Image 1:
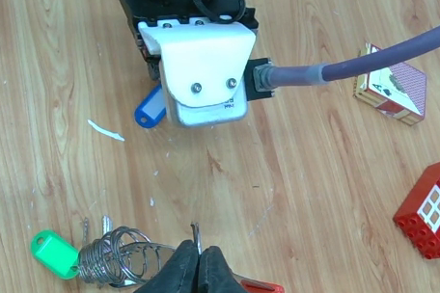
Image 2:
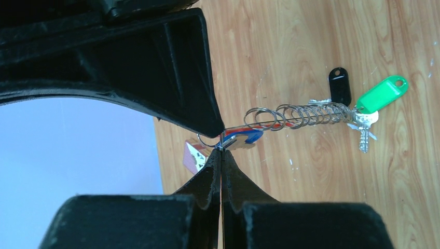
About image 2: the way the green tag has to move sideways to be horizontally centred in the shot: left.
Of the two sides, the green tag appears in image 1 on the left.
